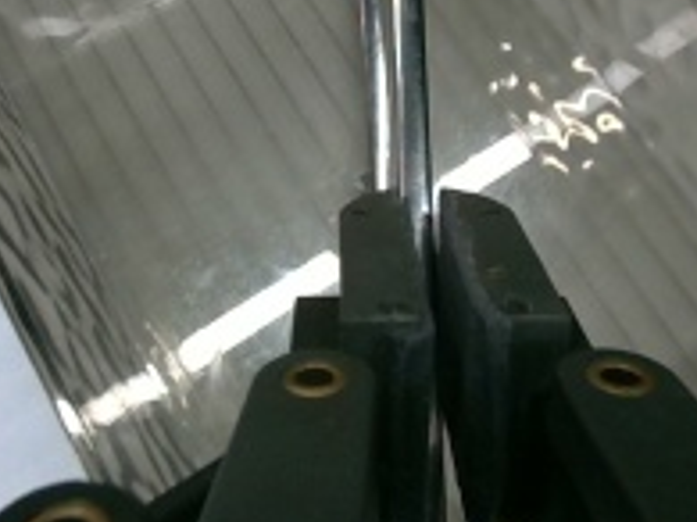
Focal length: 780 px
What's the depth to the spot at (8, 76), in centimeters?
22.3 cm
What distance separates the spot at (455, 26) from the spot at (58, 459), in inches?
6.3 in
